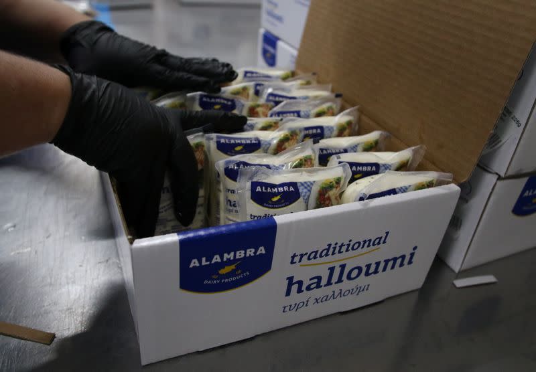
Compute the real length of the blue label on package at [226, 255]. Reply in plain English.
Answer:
In the real world, the longest dimension of the blue label on package at [226, 255] is about 9.3 cm.
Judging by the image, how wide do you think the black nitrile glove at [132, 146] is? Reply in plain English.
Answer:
Width-wise, the black nitrile glove at [132, 146] comes in at 9.8 cm.
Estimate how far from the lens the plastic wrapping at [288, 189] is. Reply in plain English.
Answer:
The z-distance from the camera to the plastic wrapping at [288, 189] is 63.0 cm.
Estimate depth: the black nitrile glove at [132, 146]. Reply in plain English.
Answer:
By my estimate, the black nitrile glove at [132, 146] is 61.5 cm from the camera.
